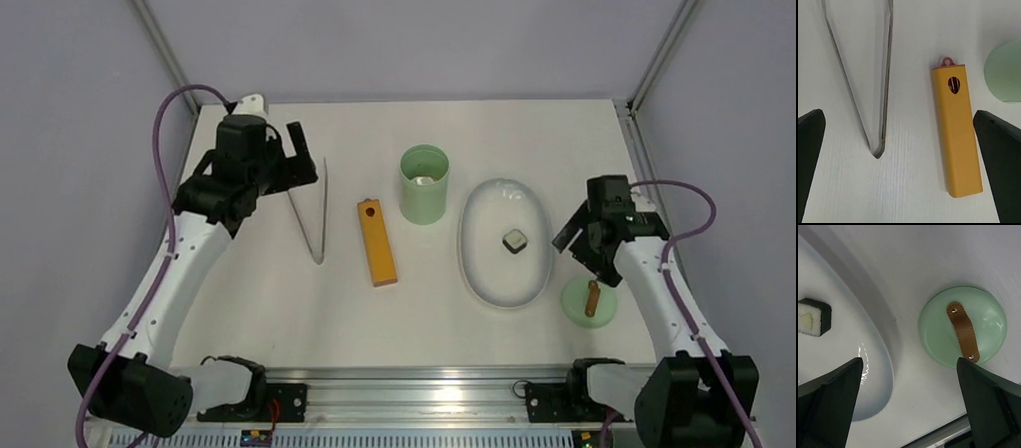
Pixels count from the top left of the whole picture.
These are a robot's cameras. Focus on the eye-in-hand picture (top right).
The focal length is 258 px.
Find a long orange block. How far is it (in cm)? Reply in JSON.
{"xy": [956, 134], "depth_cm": 39.2}
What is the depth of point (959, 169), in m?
0.388
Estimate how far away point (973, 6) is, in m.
0.449
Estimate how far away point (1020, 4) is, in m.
0.470
